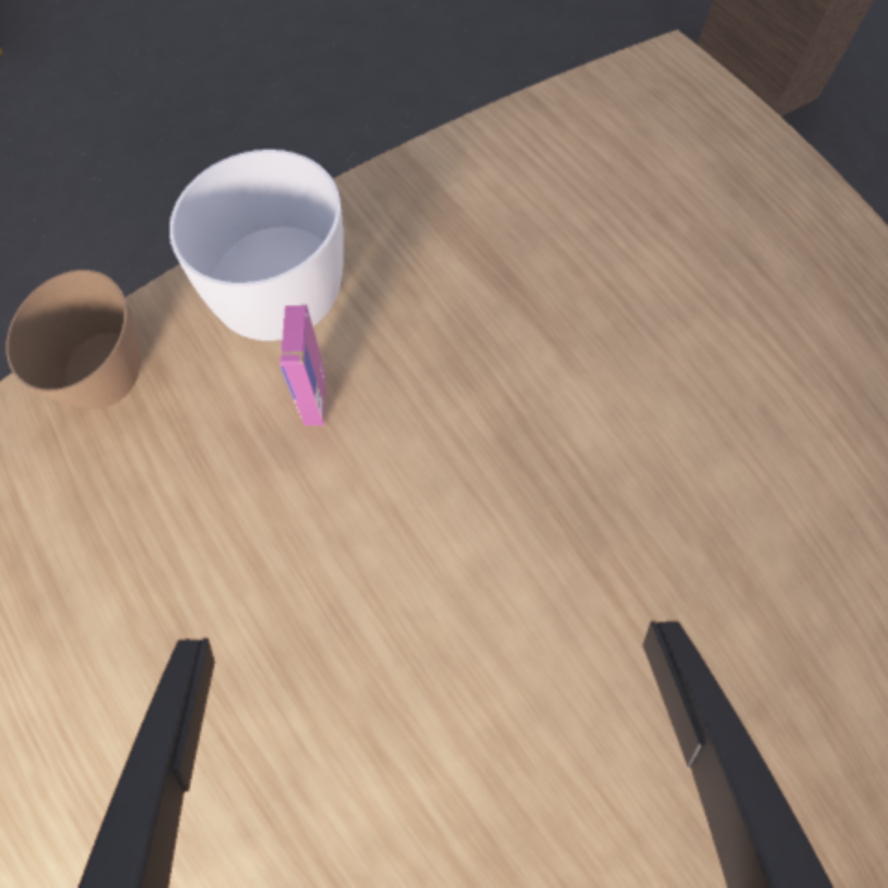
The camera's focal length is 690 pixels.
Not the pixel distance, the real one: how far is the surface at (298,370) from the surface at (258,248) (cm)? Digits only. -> 16
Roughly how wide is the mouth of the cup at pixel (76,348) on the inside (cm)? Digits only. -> 8
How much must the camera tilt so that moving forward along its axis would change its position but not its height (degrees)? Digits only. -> 71
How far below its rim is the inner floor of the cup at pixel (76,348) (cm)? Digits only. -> 6
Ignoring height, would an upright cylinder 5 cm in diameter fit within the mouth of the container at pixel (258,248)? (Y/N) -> Y
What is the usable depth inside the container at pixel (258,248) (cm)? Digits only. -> 7
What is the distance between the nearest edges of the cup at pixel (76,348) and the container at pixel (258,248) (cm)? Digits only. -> 4
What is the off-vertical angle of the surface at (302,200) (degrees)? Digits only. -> 5
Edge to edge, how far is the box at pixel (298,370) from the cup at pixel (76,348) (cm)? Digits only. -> 10
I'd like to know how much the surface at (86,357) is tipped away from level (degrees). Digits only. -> 0
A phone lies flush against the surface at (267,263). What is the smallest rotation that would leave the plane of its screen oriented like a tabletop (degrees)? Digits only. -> 0
